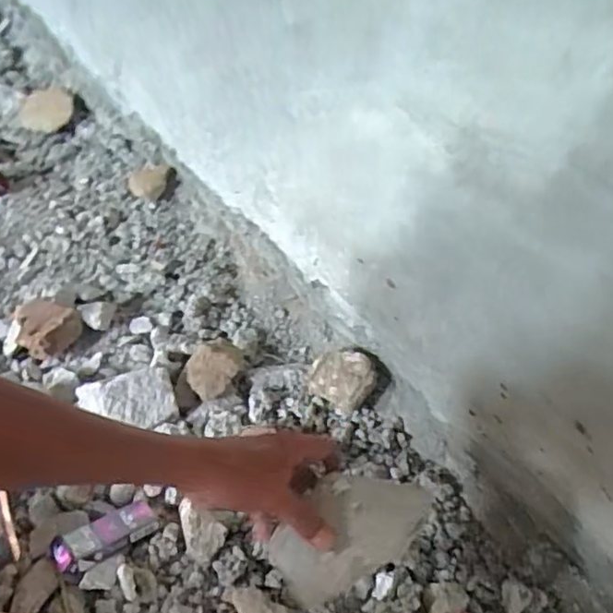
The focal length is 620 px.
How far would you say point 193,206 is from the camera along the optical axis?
42.60 inches

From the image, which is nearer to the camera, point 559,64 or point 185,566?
point 559,64

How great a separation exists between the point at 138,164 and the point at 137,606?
832 mm

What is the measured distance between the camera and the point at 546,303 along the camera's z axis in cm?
50.2

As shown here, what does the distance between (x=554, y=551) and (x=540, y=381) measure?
0.201 metres

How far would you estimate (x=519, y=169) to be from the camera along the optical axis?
0.465 meters

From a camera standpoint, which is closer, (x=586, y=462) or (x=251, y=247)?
(x=586, y=462)

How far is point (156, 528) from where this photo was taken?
689mm

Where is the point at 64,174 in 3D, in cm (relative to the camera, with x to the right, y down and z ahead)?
(-46.3, -25.1, 118.3)

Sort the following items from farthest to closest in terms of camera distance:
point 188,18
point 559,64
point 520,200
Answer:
point 188,18
point 520,200
point 559,64

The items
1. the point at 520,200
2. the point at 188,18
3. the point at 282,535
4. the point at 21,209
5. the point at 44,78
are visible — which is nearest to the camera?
the point at 520,200

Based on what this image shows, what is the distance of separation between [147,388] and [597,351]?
52.1cm

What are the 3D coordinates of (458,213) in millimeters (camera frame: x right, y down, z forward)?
(133, -82, 545)

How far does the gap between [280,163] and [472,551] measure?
1.667ft

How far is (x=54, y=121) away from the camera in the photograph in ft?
4.458

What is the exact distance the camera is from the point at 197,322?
913 millimetres

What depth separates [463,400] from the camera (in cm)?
64.2

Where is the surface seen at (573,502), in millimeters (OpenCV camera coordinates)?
(238, 175, 555)

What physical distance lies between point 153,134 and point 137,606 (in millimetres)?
835

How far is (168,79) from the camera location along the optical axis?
0.953 meters

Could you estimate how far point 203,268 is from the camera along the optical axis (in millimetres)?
999

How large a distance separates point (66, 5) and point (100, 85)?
0.170 meters

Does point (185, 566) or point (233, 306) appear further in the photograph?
point (233, 306)
